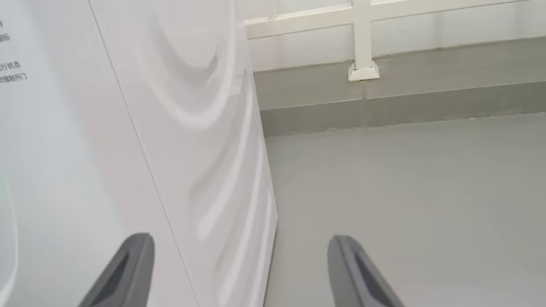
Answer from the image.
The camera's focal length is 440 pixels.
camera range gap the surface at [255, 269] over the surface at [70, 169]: 14 inches.
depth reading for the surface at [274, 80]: 50 inches.
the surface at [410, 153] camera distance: 39 inches.
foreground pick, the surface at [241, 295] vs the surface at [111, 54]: The surface at [111, 54].
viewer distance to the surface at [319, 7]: 45 inches.
